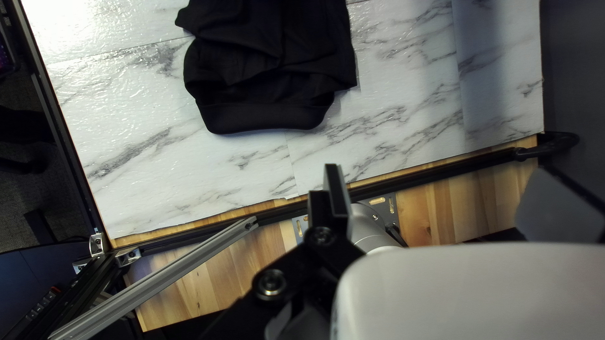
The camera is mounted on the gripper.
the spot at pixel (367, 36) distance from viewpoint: 20.6 in
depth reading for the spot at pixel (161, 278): 16.4 in
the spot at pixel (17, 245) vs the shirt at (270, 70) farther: The spot at pixel (17, 245)
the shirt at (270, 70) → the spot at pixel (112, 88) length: 9.0 in
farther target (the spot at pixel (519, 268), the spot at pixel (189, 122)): The spot at pixel (189, 122)
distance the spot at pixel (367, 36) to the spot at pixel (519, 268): 20.1 in
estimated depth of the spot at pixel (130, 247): 20.4 in
